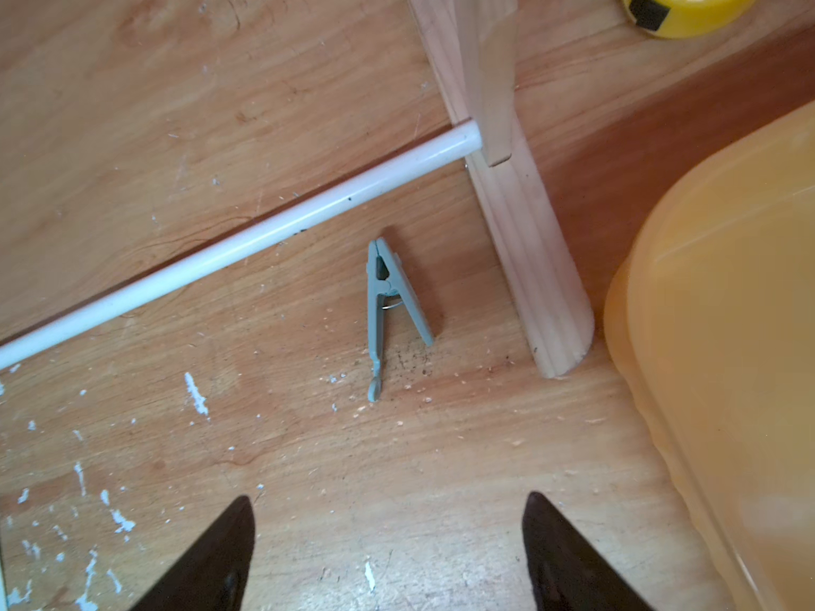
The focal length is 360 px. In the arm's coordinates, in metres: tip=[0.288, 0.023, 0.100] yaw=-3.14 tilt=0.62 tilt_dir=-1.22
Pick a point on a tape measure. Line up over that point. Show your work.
Tape measure: at (694, 20)
Going straight down, the gripper lands at: (435, 438)
Gap right in the image ≈ 0.117 m
Gap up in the image ≈ 0.177 m
Image right, in the arm's axes = (cos(yaw), sin(yaw)) = (cos(-3.14), sin(-3.14)) = (-1.000, -0.002)
Image up, in the arm's axes = (-sin(yaw), cos(yaw)) = (0.002, -1.000)
Move = gap right · image right + gap up · image up = 0.117 · (-1.000, -0.002) + 0.177 · (0.002, -1.000) = (-0.117, -0.177) m
Goal = tip + move = (0.288, 0.023) + (-0.117, -0.177) = (0.171, -0.154) m
Distance to move = √((-0.117)² + (-0.177)²) = 0.212 m
Lined up before the move (within 0.02 m)? 0.212 ≥ 0.02, so no
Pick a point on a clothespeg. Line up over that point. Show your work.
Clothespeg: at (386, 277)
Going straight down, the gripper lands at: (435, 438)
Gap right in the image ≈ -0.026 m
Gap up in the image ≈ 0.078 m
Image right, in the arm's axes = (cos(yaw), sin(yaw)) = (cos(-3.14), sin(-3.14)) = (-1.000, -0.002)
Image up, in the arm's axes = (-sin(yaw), cos(yaw)) = (0.002, -1.000)
Move = gap right · image right + gap up · image up = -0.026 · (-1.000, -0.002) + 0.078 · (0.002, -1.000) = (0.026, -0.078) m
Goal = tip + move = (0.288, 0.023) + (0.026, -0.078) = (0.314, -0.055) m
Distance to move = √(0.026² + (-0.078)²) = 0.082 m
Lined up before the move (within 0.02 m)? 0.082 ≥ 0.02, so no
